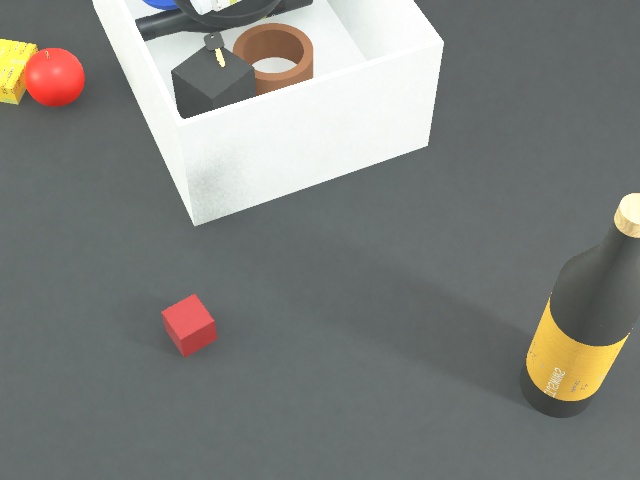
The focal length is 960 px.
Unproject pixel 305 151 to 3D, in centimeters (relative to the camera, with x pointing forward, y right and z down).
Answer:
(107.0, -1.6, -9.9)

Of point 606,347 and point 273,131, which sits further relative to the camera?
point 273,131

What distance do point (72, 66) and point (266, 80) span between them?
235 mm

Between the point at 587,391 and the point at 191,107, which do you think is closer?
the point at 587,391

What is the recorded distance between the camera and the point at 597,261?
78.8 centimetres

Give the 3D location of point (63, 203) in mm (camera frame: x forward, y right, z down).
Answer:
(1109, -297, -42)

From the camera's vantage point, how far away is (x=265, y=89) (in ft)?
3.83

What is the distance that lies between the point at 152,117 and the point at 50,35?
256 mm

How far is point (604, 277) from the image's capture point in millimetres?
786

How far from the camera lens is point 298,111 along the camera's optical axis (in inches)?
39.83

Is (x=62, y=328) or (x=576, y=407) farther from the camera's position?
(x=62, y=328)

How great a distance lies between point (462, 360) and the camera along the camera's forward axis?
1.00 meters

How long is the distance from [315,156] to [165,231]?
0.19m

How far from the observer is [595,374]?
0.89 m

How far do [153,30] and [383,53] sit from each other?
0.967 ft

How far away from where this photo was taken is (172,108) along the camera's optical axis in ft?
3.17

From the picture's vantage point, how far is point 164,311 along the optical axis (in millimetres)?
982

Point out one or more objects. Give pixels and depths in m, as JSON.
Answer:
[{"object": "key", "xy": [215, 45], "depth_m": 1.128}, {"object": "cube", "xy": [189, 325], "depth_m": 0.972}]
